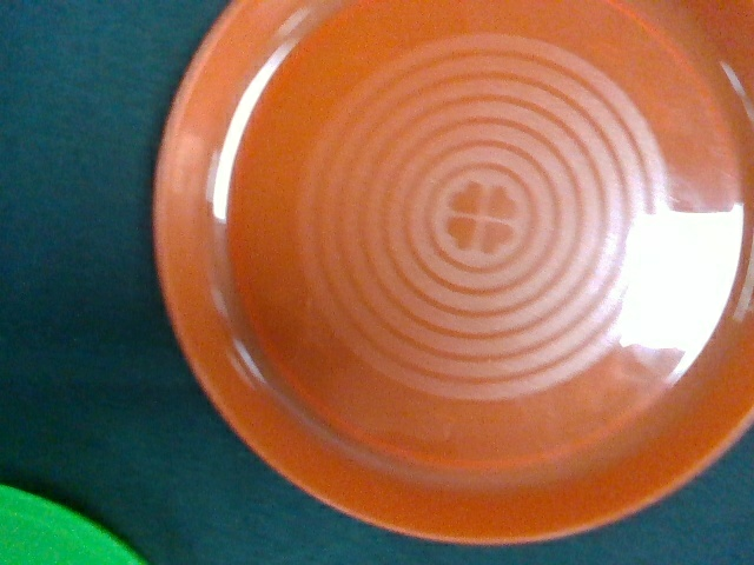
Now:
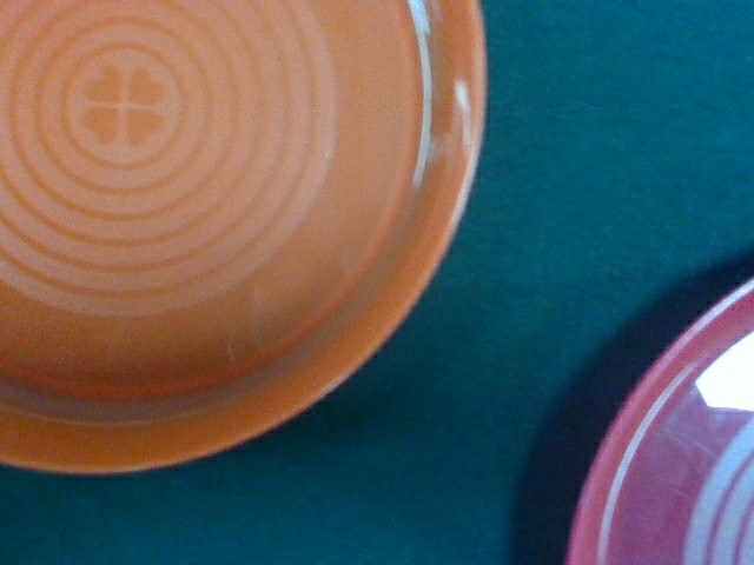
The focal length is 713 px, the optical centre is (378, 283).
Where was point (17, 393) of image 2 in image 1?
[367, 455]
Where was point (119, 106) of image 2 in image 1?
[477, 218]
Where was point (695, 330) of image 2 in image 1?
out of view
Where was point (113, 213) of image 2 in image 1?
[461, 308]
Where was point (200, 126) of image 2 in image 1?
[545, 241]
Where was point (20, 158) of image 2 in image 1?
[387, 253]
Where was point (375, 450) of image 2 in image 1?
[666, 540]
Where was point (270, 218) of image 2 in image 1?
[597, 327]
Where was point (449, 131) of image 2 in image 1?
out of view
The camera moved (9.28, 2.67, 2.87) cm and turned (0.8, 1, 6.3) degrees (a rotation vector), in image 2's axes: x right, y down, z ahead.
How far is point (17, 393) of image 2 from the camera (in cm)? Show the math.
Same point in image 1: (367, 455)
Lens distortion: small
With the camera's turn undone = (367, 455) rotated by (-0.8, -1, -6.3) degrees = (374, 466)
Parallax in x = 374 - 17 = 357 px
Pixels from centre = 374 - 378 = -4 px
Depth = (focal length * move right - pixels from centre * move ahead) / parallax = (713 * 9.28 - (-4) * 2.87) / 357 = (6616.64 - (-11.48)) / 357 = 6628.12 / 357 = 18.6 cm
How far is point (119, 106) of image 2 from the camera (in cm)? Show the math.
Same point in image 1: (477, 218)
Lens distortion: small
With the camera's turn undone = (477, 218) rotated by (-0.8, -1, -6.3) degrees = (457, 218)
Parallax in x = 457 - 119 = 338 px
Pixels from centre = 457 - 378 = 79 px
Depth = (focal length * move right - pixels from centre * move ahead) / parallax = (713 * 9.28 - 79 * 2.87) / 338 = (6616.64 - 226.73) / 338 = 6389.91 / 338 = 18.9 cm
